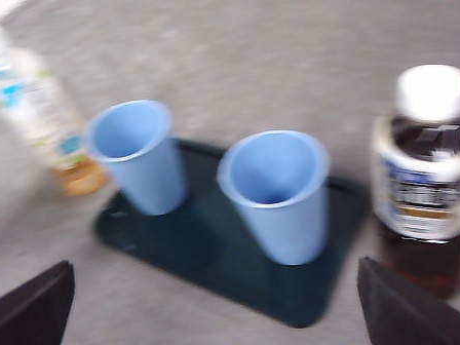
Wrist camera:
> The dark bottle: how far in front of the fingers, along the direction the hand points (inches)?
5.6 inches
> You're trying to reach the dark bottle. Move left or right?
Right
